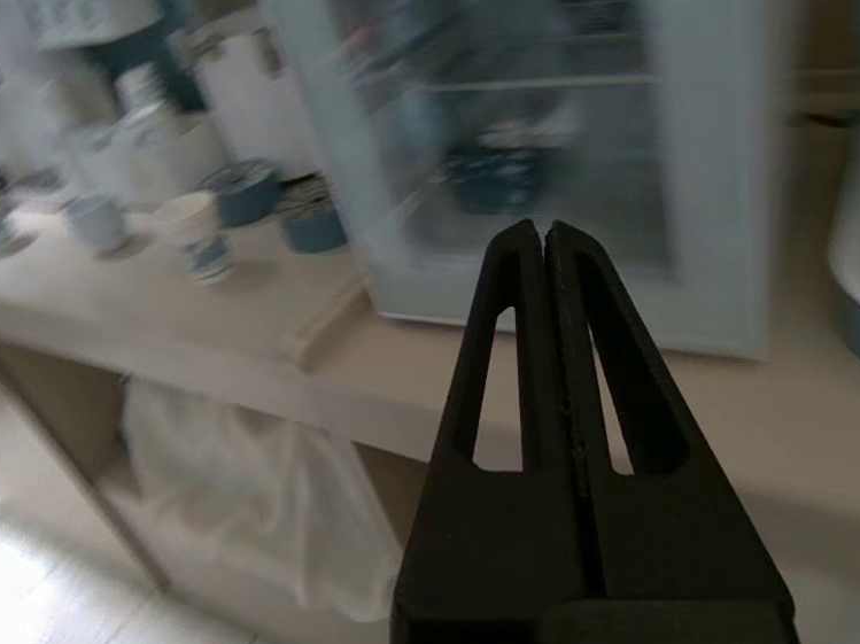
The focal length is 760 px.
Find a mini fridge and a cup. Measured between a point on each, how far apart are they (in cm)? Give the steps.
Mini fridge: at (532, 23), depth ≈ 81.9 cm
Cup: at (185, 218), depth ≈ 90.1 cm
Gap in the image plane ≈ 45.7 cm
Depth gap = 90.1 − 81.9 = 8.2 cm
Distance = √(gap in the image plane² + depth gap²) = √(45.7² + 8.2²) = 46.4 cm
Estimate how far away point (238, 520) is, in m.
1.267
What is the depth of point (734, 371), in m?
0.628
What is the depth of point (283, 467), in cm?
115.3
